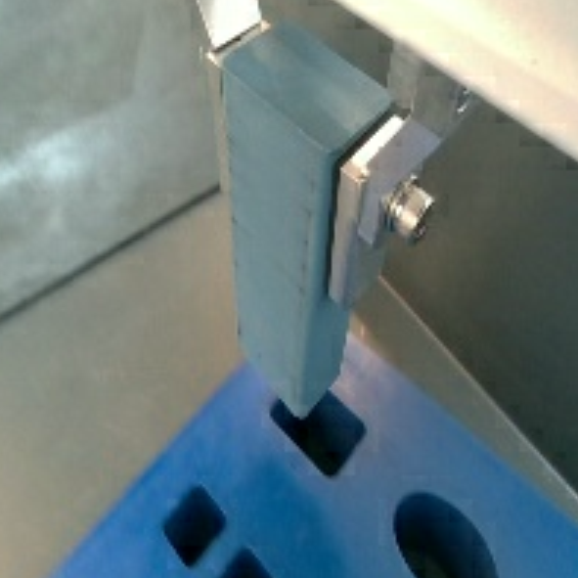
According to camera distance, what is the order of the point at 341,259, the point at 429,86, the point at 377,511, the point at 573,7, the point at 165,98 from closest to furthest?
the point at 573,7 < the point at 429,86 < the point at 341,259 < the point at 377,511 < the point at 165,98

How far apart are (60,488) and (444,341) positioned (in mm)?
252

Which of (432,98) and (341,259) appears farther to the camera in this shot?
(341,259)

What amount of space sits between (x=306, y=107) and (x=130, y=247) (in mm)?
297

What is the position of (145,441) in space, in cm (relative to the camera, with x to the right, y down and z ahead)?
(-9.0, 7.2, 28.1)

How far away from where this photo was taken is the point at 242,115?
4.74 inches

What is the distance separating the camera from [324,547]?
195 millimetres

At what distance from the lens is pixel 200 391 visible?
0.30 m

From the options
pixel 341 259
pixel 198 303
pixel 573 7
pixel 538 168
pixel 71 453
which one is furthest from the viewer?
pixel 198 303

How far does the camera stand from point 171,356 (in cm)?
31.6

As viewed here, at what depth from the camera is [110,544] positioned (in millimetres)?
199

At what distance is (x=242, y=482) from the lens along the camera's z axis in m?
0.21

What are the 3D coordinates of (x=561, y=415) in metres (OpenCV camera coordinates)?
(0.150, 0.052, 0.252)

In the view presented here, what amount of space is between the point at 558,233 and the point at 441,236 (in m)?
0.07

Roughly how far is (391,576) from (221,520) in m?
0.08

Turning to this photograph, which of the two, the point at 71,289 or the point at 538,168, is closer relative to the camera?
the point at 538,168

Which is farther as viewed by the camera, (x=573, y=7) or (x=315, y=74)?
(x=315, y=74)

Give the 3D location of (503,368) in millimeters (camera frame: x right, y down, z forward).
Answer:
(128, 36, 276)

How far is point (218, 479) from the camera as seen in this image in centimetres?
21.3

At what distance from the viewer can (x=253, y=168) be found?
12.7cm

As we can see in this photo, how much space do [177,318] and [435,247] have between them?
0.18 meters

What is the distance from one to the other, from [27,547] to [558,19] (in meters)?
0.30

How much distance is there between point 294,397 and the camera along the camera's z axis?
0.17 m
